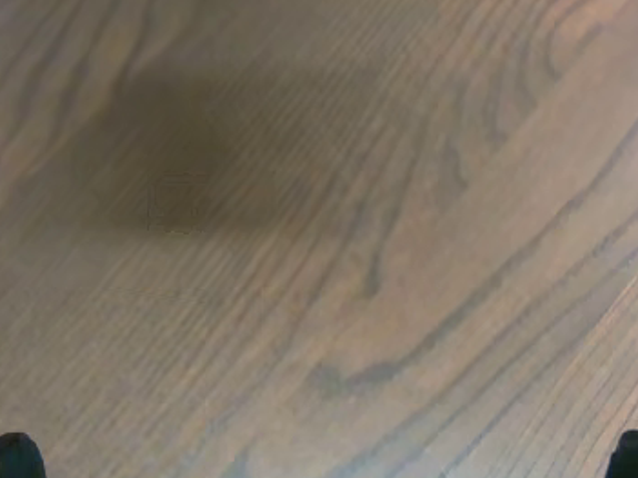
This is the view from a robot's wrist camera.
Q: Is it the spot at 418,26 or the spot at 195,398 that's closer to the camera?
A: the spot at 195,398
B: the spot at 418,26
A: A
Q: Camera distance of the spot at 500,233?
A: 192 mm
B: 116 mm
C: 316 mm
D: 522 mm
A: C
Q: Judging by depth only, is the spot at 200,326 nearer to the viewer than the spot at 575,20?
A: No
B: Yes
A: B
Q: Tell me how far into the scene the spot at 635,211 sits, measured from the camera.
A: 321 mm
B: 565 mm
C: 994 mm
A: A
Q: depth from camera for the spot at 155,340
A: 1991 mm
B: 561 mm
C: 298 mm
D: 1057 mm
A: C
Q: Let me check the distance from the spot at 635,211 to the spot at 200,326.
A: 404 mm
B: 677 mm
C: 241 mm
A: C
